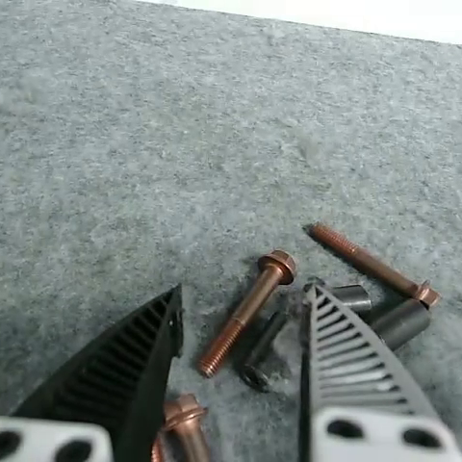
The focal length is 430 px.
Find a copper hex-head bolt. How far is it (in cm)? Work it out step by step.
Pixel: (278, 269)
Opposite edges: (199, 361), (288, 255)
Size in the image = sqrt((288 - 199)^2 + (361 - 255)^2) = 138 px
True size ≈ 6.9 cm
Distance = focal length * true size / size in the image = 430 * 6.9 / 138 = 21.5 cm
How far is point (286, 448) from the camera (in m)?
0.176
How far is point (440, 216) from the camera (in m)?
0.281
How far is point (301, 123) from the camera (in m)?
0.320
